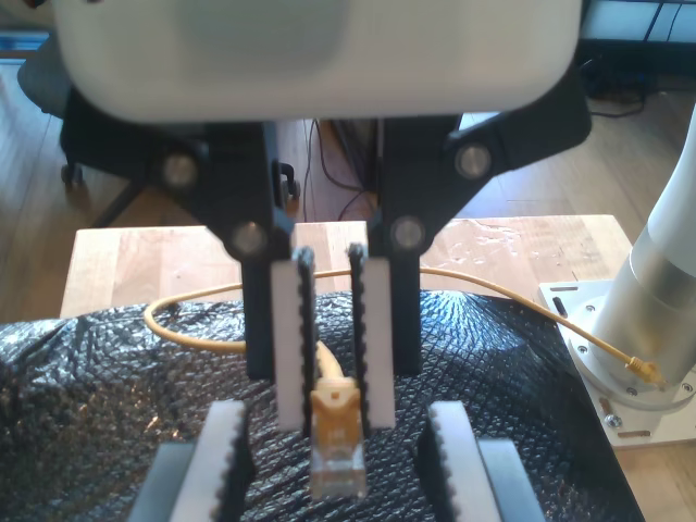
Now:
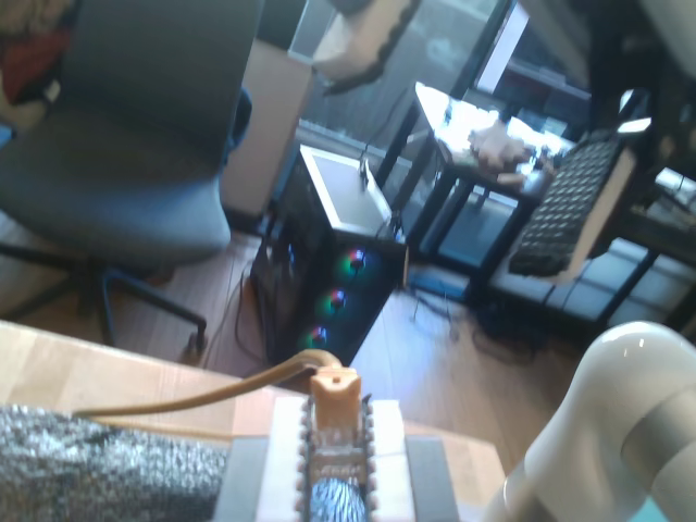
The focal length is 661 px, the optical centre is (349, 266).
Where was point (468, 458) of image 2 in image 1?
[586, 233]
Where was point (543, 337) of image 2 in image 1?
[651, 78]
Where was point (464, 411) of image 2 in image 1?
[578, 182]
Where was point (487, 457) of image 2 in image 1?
[607, 227]
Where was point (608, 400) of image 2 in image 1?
out of view
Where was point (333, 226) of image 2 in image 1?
hidden
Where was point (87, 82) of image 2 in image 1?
out of view
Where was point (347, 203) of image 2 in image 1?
out of view
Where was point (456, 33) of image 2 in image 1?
out of view
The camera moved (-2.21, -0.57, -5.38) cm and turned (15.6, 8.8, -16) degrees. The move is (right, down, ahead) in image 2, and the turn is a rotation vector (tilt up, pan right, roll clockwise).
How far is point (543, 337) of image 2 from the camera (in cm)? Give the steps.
Same point in image 1: (651, 78)
Lens distortion: small
With the camera's turn undone = (651, 78) rotated by (-15.6, -8.8, 16) degrees = (543, 335)
Disparity in y = 335 − 337 = -2 px, too small to triangulate
Depth by eye ≈ 287.1 cm
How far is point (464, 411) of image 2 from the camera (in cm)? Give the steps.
Same point in image 1: (578, 182)
Lens distortion: small
With the camera's turn undone = (578, 182) rotated by (-15.6, -8.8, 16) degrees = (461, 412)
Disparity in x = 461 − 464 = -3 px, too small to triangulate
Depth by eye ≈ 224.8 cm
